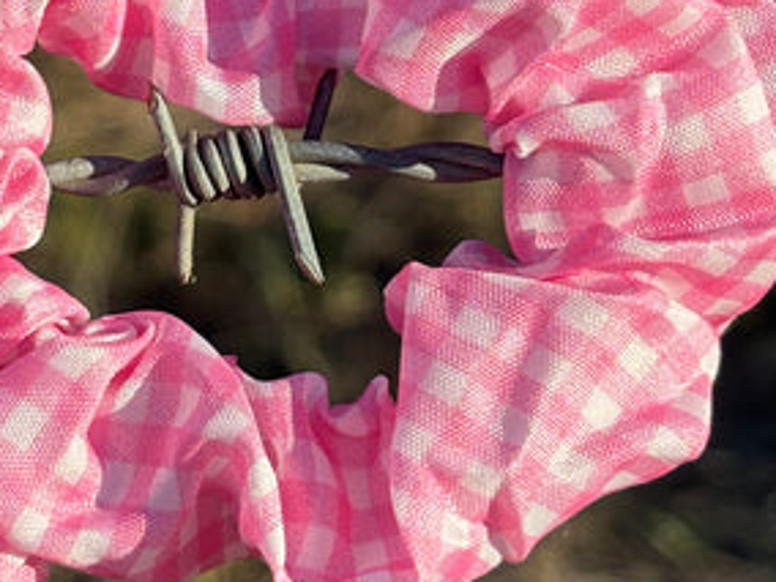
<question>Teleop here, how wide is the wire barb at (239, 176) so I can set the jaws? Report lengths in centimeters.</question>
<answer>1.8</answer>
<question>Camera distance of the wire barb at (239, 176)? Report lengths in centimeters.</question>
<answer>28.6</answer>
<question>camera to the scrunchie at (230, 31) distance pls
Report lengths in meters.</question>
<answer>0.289</answer>
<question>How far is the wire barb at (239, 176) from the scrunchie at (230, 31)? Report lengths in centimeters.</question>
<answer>1.5</answer>
